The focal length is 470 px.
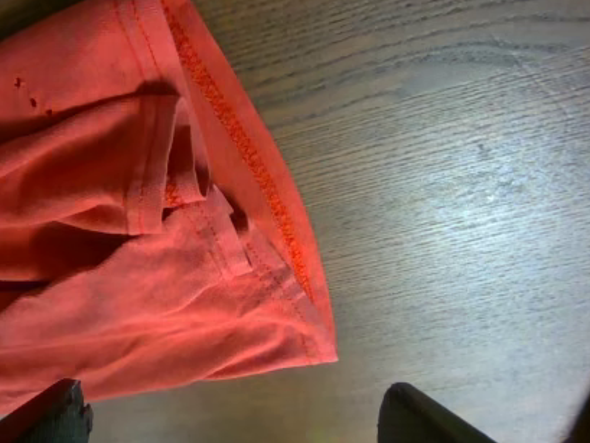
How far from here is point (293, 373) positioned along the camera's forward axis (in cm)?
28.2

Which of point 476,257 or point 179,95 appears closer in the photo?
point 179,95

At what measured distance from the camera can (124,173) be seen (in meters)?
0.172

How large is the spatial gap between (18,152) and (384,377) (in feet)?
0.775

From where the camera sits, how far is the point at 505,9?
0.605ft

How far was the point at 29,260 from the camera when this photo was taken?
0.199 meters

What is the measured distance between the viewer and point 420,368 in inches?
11.46

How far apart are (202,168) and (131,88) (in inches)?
1.59

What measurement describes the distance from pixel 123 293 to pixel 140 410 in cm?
12.5

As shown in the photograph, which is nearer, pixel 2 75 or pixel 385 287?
pixel 2 75

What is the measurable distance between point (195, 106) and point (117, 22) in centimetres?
4.1

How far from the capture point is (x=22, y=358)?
9.26 inches

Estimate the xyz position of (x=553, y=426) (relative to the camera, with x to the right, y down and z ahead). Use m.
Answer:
(0.175, 0.141, 0.340)

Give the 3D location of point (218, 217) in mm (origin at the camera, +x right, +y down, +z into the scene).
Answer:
(-32, -2, 192)

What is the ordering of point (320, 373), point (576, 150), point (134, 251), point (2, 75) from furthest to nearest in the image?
point (320, 373), point (576, 150), point (134, 251), point (2, 75)

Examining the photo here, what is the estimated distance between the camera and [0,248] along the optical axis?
0.196 meters

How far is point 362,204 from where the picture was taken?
0.730 feet

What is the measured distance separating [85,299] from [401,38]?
171 millimetres

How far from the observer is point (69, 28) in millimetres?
155

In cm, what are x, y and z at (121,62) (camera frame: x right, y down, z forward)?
(-6.2, -5.7, 16.2)

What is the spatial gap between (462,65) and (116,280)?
0.167 m

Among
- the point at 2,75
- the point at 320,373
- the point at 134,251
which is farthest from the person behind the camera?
the point at 320,373

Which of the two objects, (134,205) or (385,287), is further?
(385,287)
